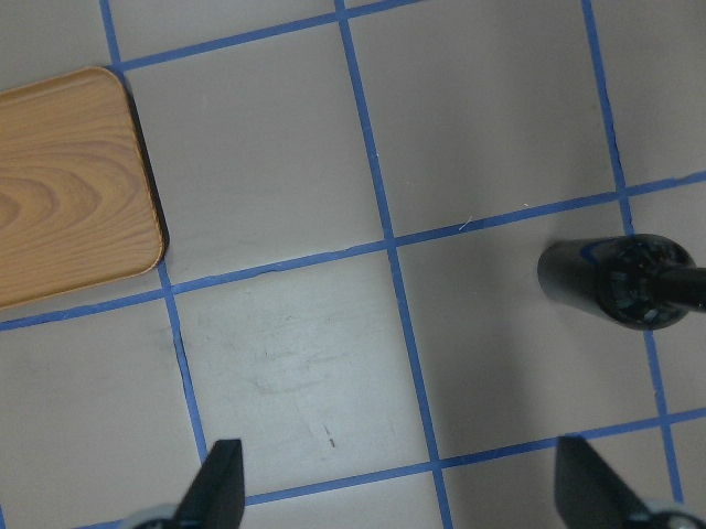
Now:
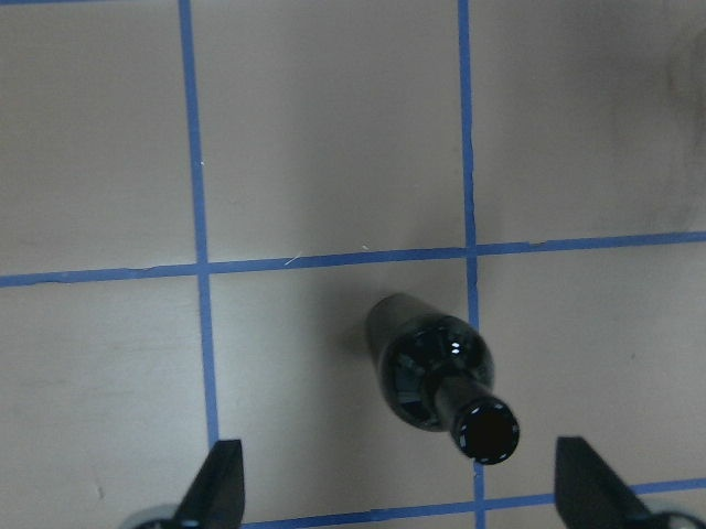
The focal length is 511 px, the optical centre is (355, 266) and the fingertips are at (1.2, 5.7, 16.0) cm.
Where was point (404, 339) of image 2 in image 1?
[612, 260]
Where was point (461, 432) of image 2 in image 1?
[701, 307]
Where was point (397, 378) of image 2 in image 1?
[614, 290]
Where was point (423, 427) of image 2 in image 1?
[639, 326]
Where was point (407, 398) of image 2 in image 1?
[625, 304]
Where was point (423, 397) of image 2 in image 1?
[650, 297]
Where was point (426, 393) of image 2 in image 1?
[652, 295]
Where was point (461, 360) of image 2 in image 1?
[671, 264]
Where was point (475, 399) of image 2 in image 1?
out of view
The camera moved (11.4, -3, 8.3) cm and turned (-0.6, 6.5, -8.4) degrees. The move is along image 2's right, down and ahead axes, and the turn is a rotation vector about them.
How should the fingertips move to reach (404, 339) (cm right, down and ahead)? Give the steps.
Match in image 1: (612, 260)
Lens distortion: small
Without the rotation = (612, 260) rotated by (0.6, -6.5, 8.4) degrees = (542, 287)
Disparity in x = 542 − 404 = 138 px
Pixels from centre = 542 − 355 = 187 px
Depth = (focal length × move right − pixels from centre × move ahead) / disparity = (511 × 11.4 − 187 × 8.3) / 138 = (5825.4 − 1552.1) / 138 = 4273.3 / 138 = 31.0 cm
Right of the camera = (x − centre x) × depth / focal length = (404 − 355) × 31.0 / 511 = 3.0 cm
Down from the camera = (y − centre y) × depth / focal length = (339 − 266) × 31.0 / 511 = 4.4 cm
Offset = (right, down, depth) − fingertips = (3.0, 4.4, 31.0) − (1.2, 5.7, 16.0) = (1.8, -1.3, 15.0) cm
Is that point where the fingertips would close? no
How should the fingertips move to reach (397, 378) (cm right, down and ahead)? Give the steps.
Match in image 1: (614, 290)
Lens distortion: small
Without the rotation = (614, 290) rotated by (0.6, -6.5, 8.4) degrees = (539, 315)
Disparity in x = 539 − 397 = 142 px
Pixels from centre = 539 − 355 = 184 px
Depth = (focal length × move right − pixels from centre × move ahead) / disparity = (511 × 11.4 − 184 × 8.3) / 142 = (5825.4 − 1527.2) / 142 = 4298.2 / 142 = 30.3 cm
Right of the camera = (x − centre x) × depth / focal length = (397 − 355) × 30.3 / 511 = 2.5 cm
Down from the camera = (y − centre y) × depth / focal length = (378 − 266) × 30.3 / 511 = 6.6 cm
Offset = (right, down, depth) − fingertips = (2.5, 6.6, 30.3) − (1.2, 5.7, 16.0) = (1.3, 0.9, 14.3) cm
Is that point where the fingertips would close? no
